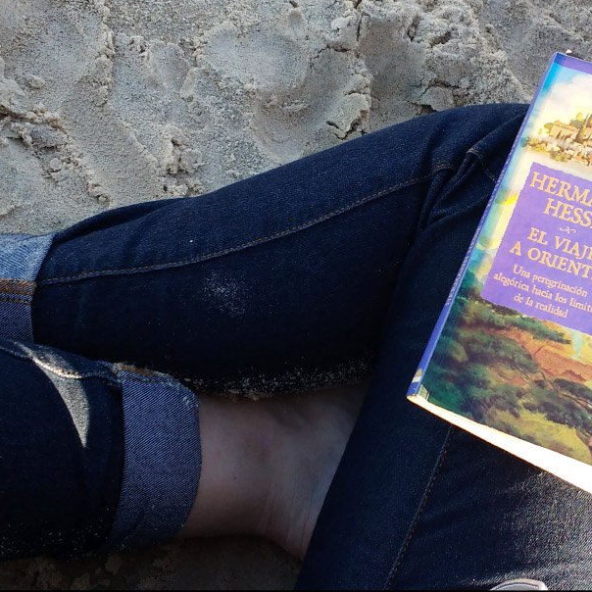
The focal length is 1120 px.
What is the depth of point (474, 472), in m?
0.688
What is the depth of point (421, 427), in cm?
70.4
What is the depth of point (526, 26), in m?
1.063
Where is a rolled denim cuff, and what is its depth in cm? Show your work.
Pixel: (154, 460)
Edges: (150, 544), (161, 373)
Size in the image = sqrt((161 - 150)**2 + (544 - 373)**2) = 171 px
True size ~ 11.2 cm
Depth = focal length * true size / size in the image = 1120 * 11.2 / 171 = 73.4 cm
